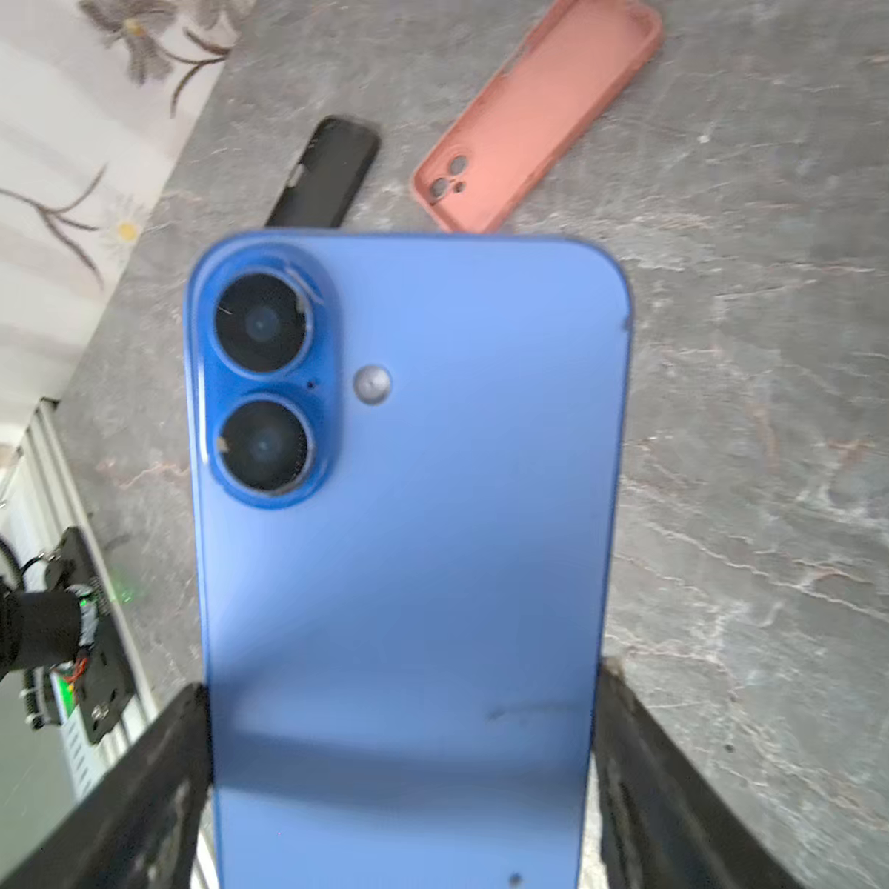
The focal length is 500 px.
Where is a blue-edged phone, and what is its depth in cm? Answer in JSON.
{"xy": [404, 372], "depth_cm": 8.1}
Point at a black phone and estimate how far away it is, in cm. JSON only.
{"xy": [340, 152], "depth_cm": 40.5}
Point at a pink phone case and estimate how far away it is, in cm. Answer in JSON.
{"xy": [577, 60], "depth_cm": 29.9}
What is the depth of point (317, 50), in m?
0.460
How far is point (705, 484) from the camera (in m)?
0.222
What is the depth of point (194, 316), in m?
0.080
